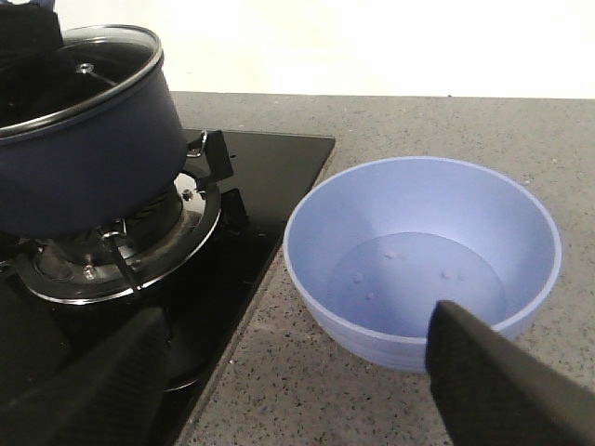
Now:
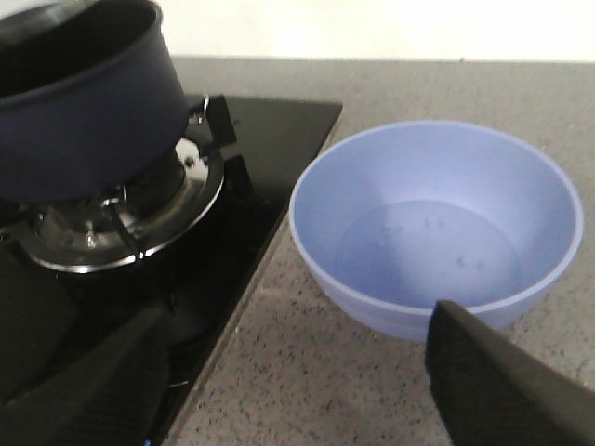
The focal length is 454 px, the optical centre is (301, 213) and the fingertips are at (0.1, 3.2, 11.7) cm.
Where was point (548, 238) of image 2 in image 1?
[530, 267]
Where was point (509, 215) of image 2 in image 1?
[494, 246]
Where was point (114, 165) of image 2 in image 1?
[115, 199]
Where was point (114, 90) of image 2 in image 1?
[115, 127]
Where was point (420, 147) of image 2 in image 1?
[409, 181]
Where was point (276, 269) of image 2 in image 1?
[271, 302]
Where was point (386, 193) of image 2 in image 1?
[378, 226]
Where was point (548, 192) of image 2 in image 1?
[530, 224]
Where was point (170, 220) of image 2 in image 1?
[168, 252]
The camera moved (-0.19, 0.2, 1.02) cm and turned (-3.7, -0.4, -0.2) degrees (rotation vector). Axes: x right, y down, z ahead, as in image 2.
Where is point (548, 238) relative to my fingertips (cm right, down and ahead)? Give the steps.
In image 1: (530, 267)
Lens distortion: small, but the shift is too small to rely on once the turn is undone
Depth by eye ≈ 24.2 cm
Right of the camera ≈ 13.0 cm
Down from the camera ≈ 1.3 cm
From the fingertips = (right, down, depth) − fingertips = (13.0, 1.3, 24.2) − (0.1, 3.2, 11.7) = (12.9, -1.9, 12.5) cm
Between the fingers? no
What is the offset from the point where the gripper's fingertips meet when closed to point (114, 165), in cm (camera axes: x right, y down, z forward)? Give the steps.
In image 1: (115, 199)
Lens distortion: small
With the camera's turn undone = (115, 199) rotated by (3.7, 0.4, 0.2) degrees = (118, 169)
Shift in x = 118 − 114 = 4 px, too small to triangulate
Depth by eye ≈ 29.7 cm
Right of the camera = (x − centre x) × depth ÷ focal length = (114 − 301) × 29.7 ÷ 454 = -12.2 cm
Down from the camera = (y − centre y) × depth ÷ focal length = (165 − 213) × 29.7 ÷ 454 = -3.1 cm
From the fingertips = (right, down, depth) − fingertips = (-12.2, -3.1, 29.7) − (0.1, 3.2, 11.7) = (-12.3, -6.3, 18.0) cm
Between the fingers? no
